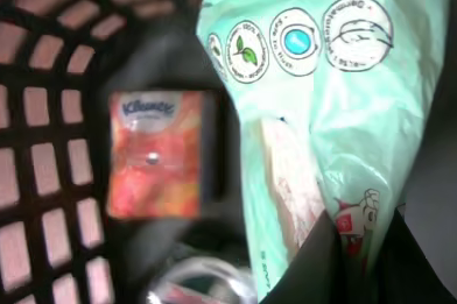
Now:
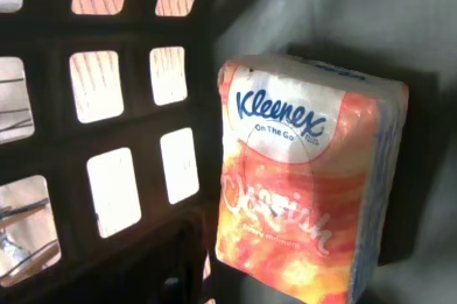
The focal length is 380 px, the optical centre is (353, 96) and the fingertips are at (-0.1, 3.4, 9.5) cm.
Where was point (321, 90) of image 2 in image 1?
[170, 92]
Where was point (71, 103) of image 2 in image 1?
[25, 112]
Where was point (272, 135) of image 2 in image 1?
[145, 119]
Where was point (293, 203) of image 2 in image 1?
[161, 150]
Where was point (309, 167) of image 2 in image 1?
[167, 130]
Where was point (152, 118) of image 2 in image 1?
[64, 129]
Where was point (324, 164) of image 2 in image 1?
[175, 127]
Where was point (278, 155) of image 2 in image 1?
[148, 129]
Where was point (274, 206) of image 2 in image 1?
[148, 159]
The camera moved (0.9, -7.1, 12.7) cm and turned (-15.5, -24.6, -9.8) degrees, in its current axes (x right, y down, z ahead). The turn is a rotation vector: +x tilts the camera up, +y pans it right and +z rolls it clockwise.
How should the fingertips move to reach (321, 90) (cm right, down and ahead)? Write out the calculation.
In image 1: (170, 92)
Lens distortion: small
Corrected for the turn = (170, 92) rotated by (15.5, 24.6, 9.8) degrees = (354, -25)
Disparity in y = -25 - 90 = -115 px
Pixels from centre = -25 - 96 = -121 px
Depth = (focal length · move down - pixels from centre · move ahead) / disparity = (380 · (-7.1) - (-121) · 12.7) / (-115) = (-2698 - (-1536.7)) / (-115) = -1161.3 / (-115) = 10.1 cm
Right of the camera = (x - centre x) · depth / focal length = (321 - 353) · 10.1 / 380 = -0.9 cm
Down from the camera = (y - centre y) · depth / focal length = (90 - 96) · 10.1 / 380 = -0.2 cm
Offset = (right, down, depth) - fingertips = (-0.9, -0.2, 10.1) - (-0.1, 3.4, 9.5) = (-0.8, -3.6, 0.6) cm
Between the fingers? no
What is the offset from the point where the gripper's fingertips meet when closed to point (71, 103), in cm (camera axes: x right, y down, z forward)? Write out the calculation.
In image 1: (25, 112)
Lens distortion: small
Corrected for the turn = (25, 112) rotated by (15.5, 24.6, 9.8) degrees = (245, -20)
Disparity in x = 245 - 71 = 174 px
Pixels from centre = 245 - 353 = -108 px
Depth = (focal length · move right - pixels from centre · move ahead) / disparity = (380 · 0.9 - (-108) · 12.7) / 174 = (342 - (-1371.6)) / 174 = 1713.6 / 174 = 9.8 cm
Right of the camera = (x - centre x) · depth / focal length = (71 - 353) · 9.8 / 380 = -7.3 cm
Down from the camera = (y - centre y) · depth / focal length = (103 - 96) · 9.8 / 380 = 0.2 cm
Offset = (right, down, depth) - fingertips = (-7.3, 0.2, 9.8) - (-0.1, 3.4, 9.5) = (-7.2, -3.2, 0.3) cm
Between the fingers? no
